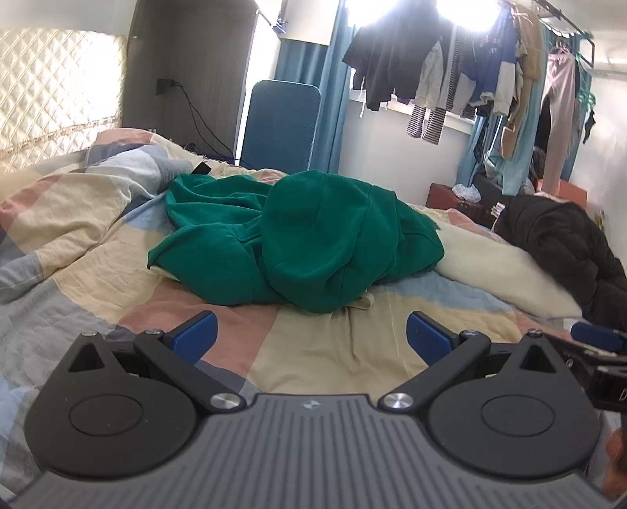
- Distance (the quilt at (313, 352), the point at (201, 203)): 369 millimetres
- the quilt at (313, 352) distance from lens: 339 millimetres
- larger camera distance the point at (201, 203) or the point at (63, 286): the point at (201, 203)
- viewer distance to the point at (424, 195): 2454 millimetres
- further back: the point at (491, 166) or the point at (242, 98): the point at (491, 166)
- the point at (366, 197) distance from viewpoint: 461 millimetres
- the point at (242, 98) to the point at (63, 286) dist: 1360 millimetres
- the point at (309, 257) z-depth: 415 millimetres
